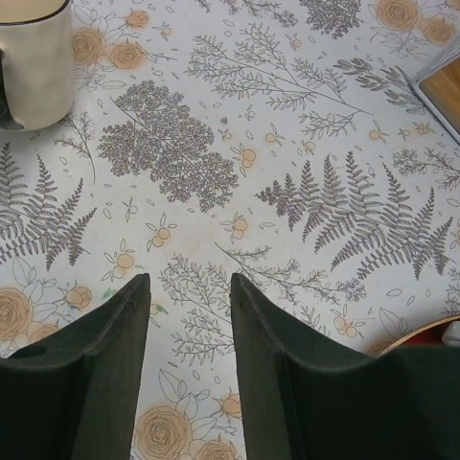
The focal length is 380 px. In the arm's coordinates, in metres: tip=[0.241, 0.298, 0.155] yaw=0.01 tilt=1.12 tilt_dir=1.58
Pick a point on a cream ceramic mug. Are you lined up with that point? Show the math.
Cream ceramic mug: at (11, 42)
Where the gripper would land, going straight down: (194, 305)
Gap right in the image ≈ -0.108 m
Gap up in the image ≈ 0.146 m
Image right, in the arm's axes = (cos(yaw), sin(yaw)) = (cos(0.01), sin(0.01)) = (1.000, 0.010)
Image up, in the arm's axes = (-sin(yaw), cos(yaw)) = (-0.010, 1.000)
Move = gap right × image right + gap up × image up = -0.108 × (1.000, 0.010) + 0.146 × (-0.010, 1.000) = (-0.109, 0.145) m
New position = tip + move = (0.241, 0.298) + (-0.109, 0.145) = (0.132, 0.443) m
Length of the move = √((-0.109)² + 0.145²) = 0.181 m
Lined up (within 0.02 m)? 0.181 ≥ 0.02, so no
